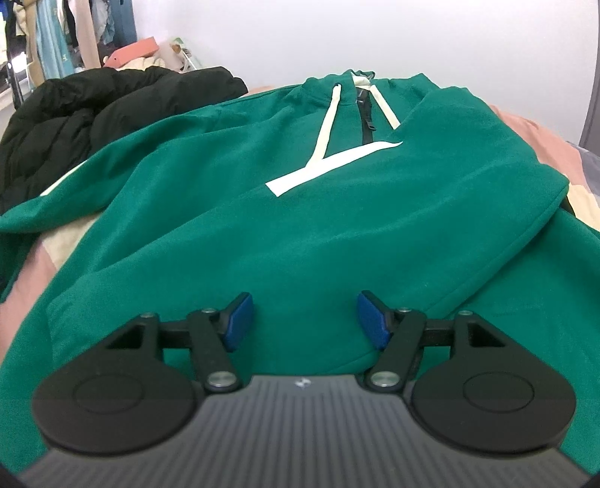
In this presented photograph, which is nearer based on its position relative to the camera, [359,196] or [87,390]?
[87,390]

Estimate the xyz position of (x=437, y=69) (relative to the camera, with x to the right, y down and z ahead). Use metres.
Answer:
(0.661, -0.861, 1.104)

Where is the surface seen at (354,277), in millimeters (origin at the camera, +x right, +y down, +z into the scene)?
(29, 22, 162)

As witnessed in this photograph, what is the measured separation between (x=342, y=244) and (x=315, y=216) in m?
0.046

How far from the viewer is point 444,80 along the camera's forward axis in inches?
44.30

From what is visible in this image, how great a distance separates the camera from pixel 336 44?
123.0 cm

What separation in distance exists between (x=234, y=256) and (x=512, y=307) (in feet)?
0.621

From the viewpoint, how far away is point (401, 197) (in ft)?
0.739

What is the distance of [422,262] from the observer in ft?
0.535

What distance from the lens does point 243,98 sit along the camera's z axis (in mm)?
427

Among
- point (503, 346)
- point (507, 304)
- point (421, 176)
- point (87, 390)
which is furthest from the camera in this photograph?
point (421, 176)

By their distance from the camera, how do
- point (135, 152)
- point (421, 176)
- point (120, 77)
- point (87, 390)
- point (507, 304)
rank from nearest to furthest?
point (87, 390), point (507, 304), point (421, 176), point (135, 152), point (120, 77)

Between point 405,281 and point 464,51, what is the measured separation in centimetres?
143.9

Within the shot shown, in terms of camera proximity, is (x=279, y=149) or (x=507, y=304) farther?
(x=279, y=149)

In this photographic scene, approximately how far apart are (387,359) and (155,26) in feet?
7.859

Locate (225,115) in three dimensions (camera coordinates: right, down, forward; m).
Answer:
(-0.112, -0.175, 0.355)

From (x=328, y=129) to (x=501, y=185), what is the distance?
0.742 feet

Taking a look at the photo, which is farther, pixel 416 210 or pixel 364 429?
pixel 416 210

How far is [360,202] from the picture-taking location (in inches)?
8.76

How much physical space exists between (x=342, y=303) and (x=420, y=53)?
1455mm

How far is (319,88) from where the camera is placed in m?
0.431

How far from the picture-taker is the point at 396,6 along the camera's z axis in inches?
37.89

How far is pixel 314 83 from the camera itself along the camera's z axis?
1.456 ft
